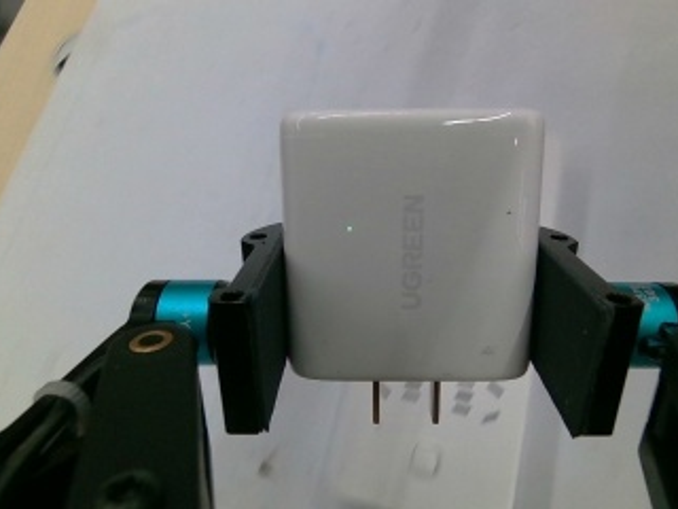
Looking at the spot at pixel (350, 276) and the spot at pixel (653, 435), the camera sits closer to the spot at pixel (653, 435).
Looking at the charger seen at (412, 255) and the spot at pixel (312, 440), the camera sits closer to the charger seen at (412, 255).
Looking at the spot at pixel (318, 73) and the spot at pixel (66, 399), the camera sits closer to the spot at pixel (66, 399).
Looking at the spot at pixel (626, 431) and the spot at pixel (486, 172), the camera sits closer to the spot at pixel (486, 172).
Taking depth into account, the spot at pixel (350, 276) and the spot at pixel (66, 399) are 2 in apart.
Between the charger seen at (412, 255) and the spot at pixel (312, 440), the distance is 8 in.
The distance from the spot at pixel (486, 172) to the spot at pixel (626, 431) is 9 in.
